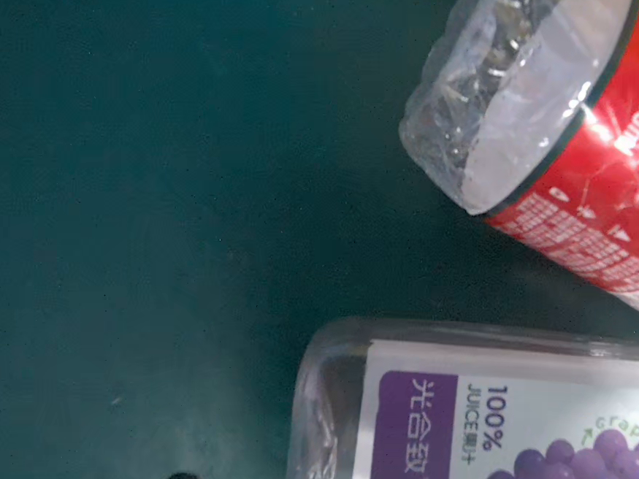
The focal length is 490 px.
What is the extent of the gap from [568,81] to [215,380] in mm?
122

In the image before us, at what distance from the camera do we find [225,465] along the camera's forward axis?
0.15 metres

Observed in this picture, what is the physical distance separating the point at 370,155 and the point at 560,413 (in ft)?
0.28

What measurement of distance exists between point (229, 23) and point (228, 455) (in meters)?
0.12

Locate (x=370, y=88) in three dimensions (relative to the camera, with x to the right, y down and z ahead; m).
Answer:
(0.017, -0.043, 0.151)

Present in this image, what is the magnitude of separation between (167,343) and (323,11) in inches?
3.98

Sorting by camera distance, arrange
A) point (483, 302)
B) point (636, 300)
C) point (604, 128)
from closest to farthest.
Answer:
point (604, 128) → point (636, 300) → point (483, 302)

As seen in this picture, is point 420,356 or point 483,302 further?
point 483,302

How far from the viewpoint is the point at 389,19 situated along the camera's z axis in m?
0.15

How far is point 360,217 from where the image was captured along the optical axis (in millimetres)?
151

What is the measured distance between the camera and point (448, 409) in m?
0.11

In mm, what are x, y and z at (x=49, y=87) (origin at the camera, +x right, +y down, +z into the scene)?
(-72, -40, 158)

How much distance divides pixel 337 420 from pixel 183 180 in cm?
8.0

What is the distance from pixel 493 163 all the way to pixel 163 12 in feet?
0.37

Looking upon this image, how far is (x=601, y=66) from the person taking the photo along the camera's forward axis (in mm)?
76

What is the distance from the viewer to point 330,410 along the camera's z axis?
11.5 cm

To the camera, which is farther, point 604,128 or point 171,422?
point 171,422

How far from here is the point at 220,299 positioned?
0.15 m

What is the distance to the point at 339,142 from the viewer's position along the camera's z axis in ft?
0.50

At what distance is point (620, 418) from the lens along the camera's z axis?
105 mm

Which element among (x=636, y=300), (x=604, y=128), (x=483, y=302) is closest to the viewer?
(x=604, y=128)

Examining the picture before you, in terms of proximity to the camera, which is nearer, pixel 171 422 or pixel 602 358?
pixel 602 358

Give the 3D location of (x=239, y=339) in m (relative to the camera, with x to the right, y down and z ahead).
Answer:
(-0.020, 0.026, 0.154)
